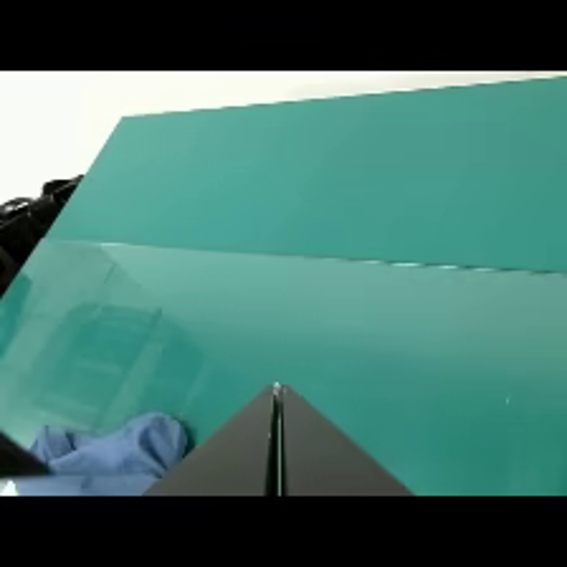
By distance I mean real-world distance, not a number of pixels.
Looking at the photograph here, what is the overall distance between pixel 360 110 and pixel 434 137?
14.9 cm

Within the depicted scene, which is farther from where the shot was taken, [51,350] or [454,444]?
[51,350]

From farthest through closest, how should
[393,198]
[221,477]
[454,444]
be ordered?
[393,198]
[454,444]
[221,477]

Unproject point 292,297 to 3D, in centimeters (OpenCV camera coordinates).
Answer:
(6.0, -2.3, 75.1)

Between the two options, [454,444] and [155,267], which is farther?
[155,267]

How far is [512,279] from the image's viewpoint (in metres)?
0.636

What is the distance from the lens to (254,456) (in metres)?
0.120

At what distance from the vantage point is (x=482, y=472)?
53.7cm

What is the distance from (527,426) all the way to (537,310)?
5.17 inches

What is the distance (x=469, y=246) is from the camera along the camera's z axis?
0.683 metres

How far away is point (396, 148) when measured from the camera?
2.703 feet

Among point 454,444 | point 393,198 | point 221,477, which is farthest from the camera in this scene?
point 393,198

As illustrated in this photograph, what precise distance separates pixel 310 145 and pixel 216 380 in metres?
0.416

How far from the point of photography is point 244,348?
2.415ft

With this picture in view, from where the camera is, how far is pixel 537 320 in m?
0.600

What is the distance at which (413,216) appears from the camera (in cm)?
74.3

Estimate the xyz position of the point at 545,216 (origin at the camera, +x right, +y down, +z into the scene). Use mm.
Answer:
(341, -112, 662)

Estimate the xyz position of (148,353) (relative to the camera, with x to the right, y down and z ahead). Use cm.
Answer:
(-13.5, 5.3, 80.3)

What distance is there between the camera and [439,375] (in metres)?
0.609

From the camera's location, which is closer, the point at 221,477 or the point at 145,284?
the point at 221,477

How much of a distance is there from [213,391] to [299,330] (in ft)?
0.427

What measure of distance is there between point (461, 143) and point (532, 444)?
426 millimetres

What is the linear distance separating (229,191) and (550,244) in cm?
47.7
